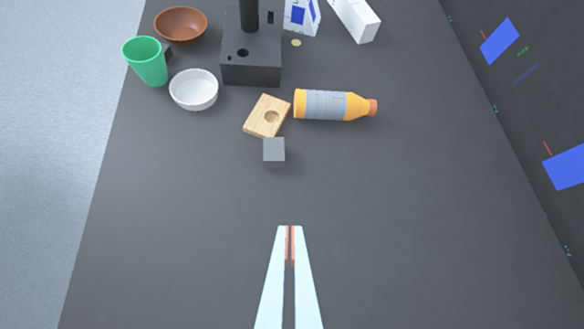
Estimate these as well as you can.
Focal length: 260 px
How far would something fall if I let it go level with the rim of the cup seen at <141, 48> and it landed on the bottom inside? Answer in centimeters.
6 centimeters

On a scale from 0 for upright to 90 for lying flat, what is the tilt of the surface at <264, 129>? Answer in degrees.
89 deg

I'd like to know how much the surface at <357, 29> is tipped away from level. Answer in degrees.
90 deg

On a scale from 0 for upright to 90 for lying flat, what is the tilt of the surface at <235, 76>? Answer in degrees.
0 deg

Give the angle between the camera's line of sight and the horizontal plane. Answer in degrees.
64 deg

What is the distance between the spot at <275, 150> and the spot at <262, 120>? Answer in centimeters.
7 centimeters

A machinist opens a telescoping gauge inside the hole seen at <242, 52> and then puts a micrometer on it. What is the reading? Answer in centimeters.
2 centimeters

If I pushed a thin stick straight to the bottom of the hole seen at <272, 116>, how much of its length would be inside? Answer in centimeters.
1 centimeter

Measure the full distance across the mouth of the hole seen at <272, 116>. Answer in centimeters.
3 centimeters

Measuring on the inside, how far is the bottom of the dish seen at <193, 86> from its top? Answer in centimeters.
2 centimeters

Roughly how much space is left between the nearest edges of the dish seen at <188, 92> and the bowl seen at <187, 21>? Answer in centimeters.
6 centimeters

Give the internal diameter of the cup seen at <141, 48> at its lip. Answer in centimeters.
6 centimeters

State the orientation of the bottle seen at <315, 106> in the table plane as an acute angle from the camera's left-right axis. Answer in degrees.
1 deg

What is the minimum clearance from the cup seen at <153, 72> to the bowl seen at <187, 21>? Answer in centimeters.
5 centimeters

